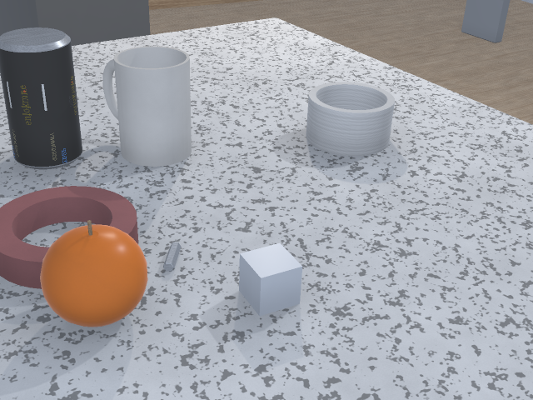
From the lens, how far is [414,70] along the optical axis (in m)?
2.957

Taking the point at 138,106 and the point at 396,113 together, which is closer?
the point at 138,106

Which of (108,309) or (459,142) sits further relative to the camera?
(459,142)

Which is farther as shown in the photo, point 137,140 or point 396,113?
point 396,113

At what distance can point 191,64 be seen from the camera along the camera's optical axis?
95.0 cm

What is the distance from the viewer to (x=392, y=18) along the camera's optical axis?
12.166 ft

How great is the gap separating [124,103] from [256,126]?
17.2cm

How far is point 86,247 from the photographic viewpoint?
43.4 cm

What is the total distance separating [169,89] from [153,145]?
5.8 centimetres

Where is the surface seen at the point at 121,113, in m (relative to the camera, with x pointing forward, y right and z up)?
(0.664, -0.141, 0.084)

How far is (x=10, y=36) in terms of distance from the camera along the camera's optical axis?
62.4 cm

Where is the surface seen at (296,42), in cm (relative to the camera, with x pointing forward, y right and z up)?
(105.8, 4.6, 24.3)

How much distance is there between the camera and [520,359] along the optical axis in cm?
45.0

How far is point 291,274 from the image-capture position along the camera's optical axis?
47.6 centimetres

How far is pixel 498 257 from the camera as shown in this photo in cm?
55.6

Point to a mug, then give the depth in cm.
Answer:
(151, 104), 64.3 cm

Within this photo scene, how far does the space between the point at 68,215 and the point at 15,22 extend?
153.6 centimetres

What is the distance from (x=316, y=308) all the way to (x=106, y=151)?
319 mm
